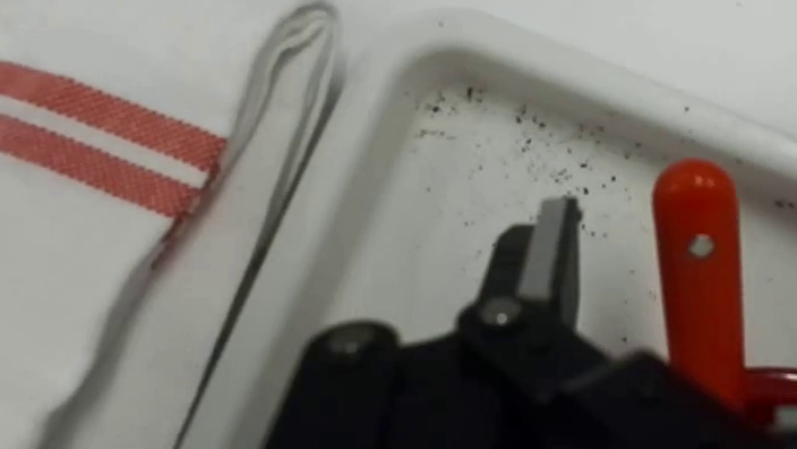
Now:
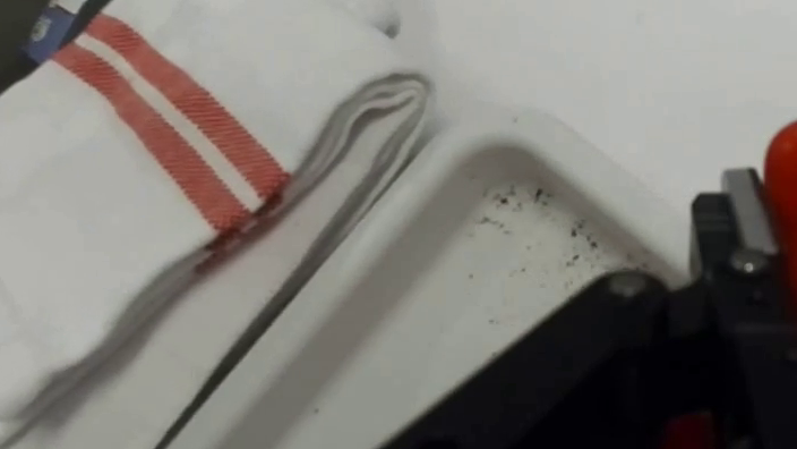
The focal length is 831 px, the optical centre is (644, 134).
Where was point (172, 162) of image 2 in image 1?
[68, 164]
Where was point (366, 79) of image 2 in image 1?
[275, 22]
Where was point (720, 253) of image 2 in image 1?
on the gripper
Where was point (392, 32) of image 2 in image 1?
out of view
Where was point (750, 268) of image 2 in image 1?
on the gripper
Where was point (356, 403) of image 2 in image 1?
hidden
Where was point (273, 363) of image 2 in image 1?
[269, 332]
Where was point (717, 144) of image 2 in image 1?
[624, 2]
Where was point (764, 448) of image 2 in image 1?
on the gripper
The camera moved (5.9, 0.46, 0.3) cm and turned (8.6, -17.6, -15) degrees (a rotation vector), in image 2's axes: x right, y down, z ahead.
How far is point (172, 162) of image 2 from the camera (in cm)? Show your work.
Match in image 1: (68, 164)
Lens distortion: small
With the camera's turn undone = (68, 164) rotated by (-8.6, 17.6, 15) degrees = (379, 177)
Parallax in x = 379 − 172 = 207 px
Pixels from centre = 379 − 644 = -265 px
Depth = (focal length × move right − pixels from centre × move ahead) ÷ parallax = (831 × 5.9 − (-265) × 0.3) ÷ 207 = (4902.9 − (-79.5)) ÷ 207 = 4982.4 ÷ 207 = 24.1 cm
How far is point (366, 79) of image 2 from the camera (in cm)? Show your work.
Match in image 1: (275, 22)
Lens distortion: small
With the camera's turn undone = (275, 22) rotated by (-8.6, 17.6, 15) degrees = (574, 99)
Parallax in x = 574 − 366 = 208 px
Pixels from centre = 574 − 644 = -70 px
Depth = (focal length × move right − pixels from centre × move ahead) ÷ parallax = (831 × 5.9 − (-70) × 0.3) ÷ 208 = (4902.9 − (-21)) ÷ 208 = 4923.9 ÷ 208 = 23.7 cm
